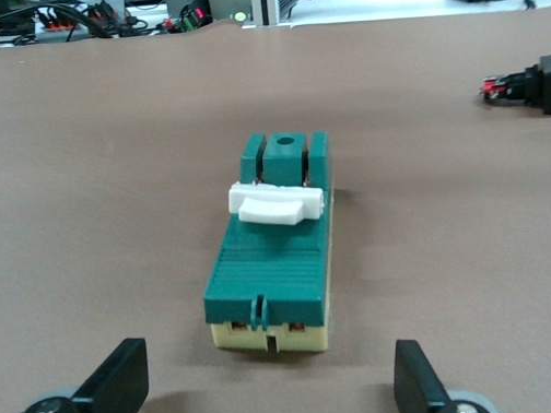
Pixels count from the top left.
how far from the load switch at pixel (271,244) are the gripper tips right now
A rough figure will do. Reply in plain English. The separation between the fingertips and the load switch at pixel (271,244) measures 5 centimetres.
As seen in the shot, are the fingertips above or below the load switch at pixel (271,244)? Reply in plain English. The fingertips appear below the load switch at pixel (271,244) in the shot.
